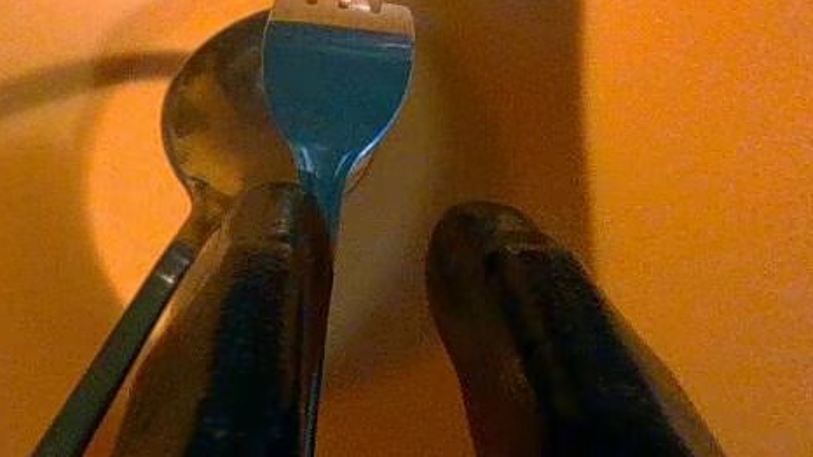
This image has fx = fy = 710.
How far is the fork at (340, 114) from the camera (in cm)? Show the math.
Physical size ≈ 2.3 cm
Opposite edges: (265, 104), (392, 122)
Apparent size = sqrt((392 - 265)^2 + (122 - 104)^2) = 128 px
Depth = focal length * physical size / apparent size = 710 * 2.3 / 128 = 12.8 cm
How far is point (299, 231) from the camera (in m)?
0.086
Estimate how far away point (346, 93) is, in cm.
12.8
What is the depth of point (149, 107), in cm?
14.4
